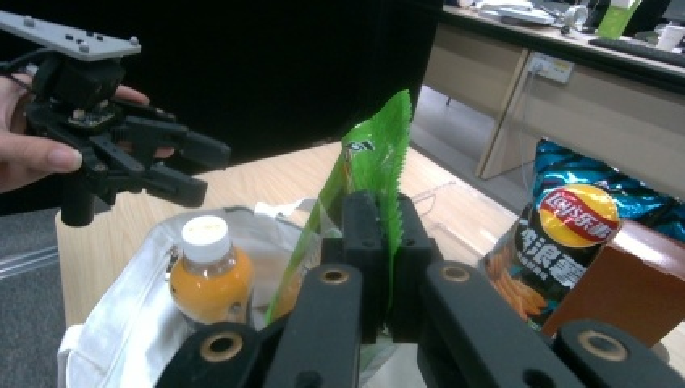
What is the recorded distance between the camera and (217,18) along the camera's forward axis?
1.132m

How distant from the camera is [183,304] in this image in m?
0.243

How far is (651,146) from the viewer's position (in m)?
1.283

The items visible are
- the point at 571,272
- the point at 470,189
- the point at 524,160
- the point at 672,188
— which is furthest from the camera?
the point at 524,160

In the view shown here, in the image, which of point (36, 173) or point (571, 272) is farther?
point (571, 272)

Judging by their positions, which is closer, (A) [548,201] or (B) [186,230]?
(B) [186,230]

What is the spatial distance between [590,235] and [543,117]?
1474mm

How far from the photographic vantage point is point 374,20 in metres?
1.436

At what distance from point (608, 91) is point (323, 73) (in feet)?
3.628

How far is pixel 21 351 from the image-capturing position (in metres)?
0.953

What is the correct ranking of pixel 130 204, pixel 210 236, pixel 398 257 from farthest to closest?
pixel 130 204
pixel 210 236
pixel 398 257

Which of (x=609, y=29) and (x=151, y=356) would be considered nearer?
(x=151, y=356)

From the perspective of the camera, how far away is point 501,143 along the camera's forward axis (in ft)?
5.716

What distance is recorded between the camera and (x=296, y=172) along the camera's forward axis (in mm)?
609

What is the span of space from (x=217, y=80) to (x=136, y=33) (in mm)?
275

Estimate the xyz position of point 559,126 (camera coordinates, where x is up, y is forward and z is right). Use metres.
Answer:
(0.294, 1.511, 0.941)

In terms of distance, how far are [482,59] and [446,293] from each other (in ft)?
6.136

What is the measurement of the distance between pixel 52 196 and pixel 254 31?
95.2 cm

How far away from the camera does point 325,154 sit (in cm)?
66.7

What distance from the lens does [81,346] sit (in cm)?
23.2

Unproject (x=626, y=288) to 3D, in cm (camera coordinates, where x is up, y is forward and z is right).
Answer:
(-6.0, 22.2, 18.1)

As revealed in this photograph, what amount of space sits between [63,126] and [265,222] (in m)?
0.159

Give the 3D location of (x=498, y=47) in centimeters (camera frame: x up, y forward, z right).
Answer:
(67.4, 160.2, 71.5)
